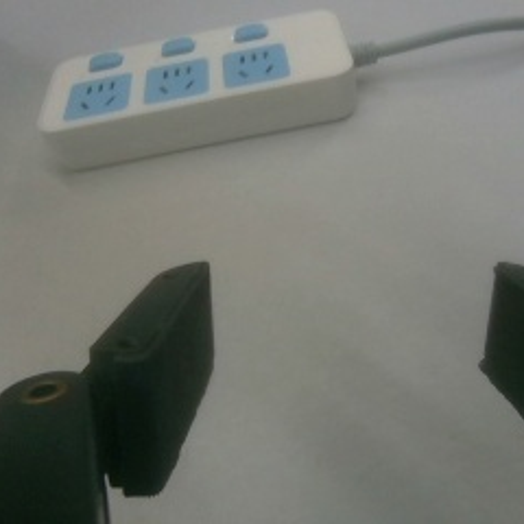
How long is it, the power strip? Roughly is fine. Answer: 16 centimeters
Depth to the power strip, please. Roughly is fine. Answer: 24 centimeters
